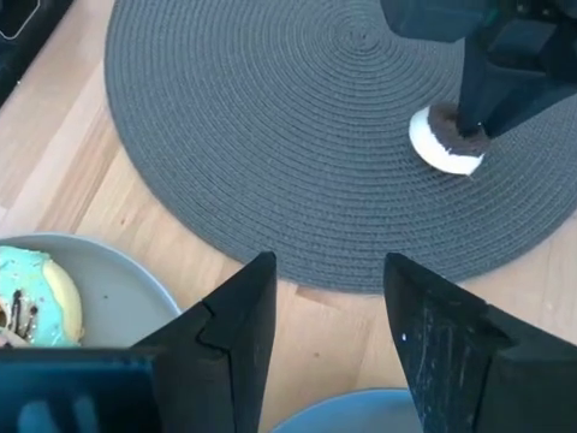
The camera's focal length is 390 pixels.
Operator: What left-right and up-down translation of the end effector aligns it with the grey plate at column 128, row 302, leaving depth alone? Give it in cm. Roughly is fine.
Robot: 10 cm to the left, then 7 cm down
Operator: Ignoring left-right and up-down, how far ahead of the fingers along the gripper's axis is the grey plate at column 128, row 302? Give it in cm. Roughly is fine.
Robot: 9 cm
